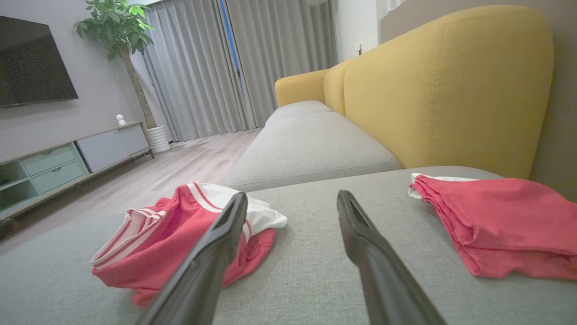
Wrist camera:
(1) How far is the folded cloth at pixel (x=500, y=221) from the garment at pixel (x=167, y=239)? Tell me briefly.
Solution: About 34.6 cm.
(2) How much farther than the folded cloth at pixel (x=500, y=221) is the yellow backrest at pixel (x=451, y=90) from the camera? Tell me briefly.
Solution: About 28.2 cm further away.
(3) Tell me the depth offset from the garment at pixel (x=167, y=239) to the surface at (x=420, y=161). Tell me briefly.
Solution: Just about 36.5 cm.
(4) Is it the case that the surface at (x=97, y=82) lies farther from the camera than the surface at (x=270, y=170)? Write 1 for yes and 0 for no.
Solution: 1
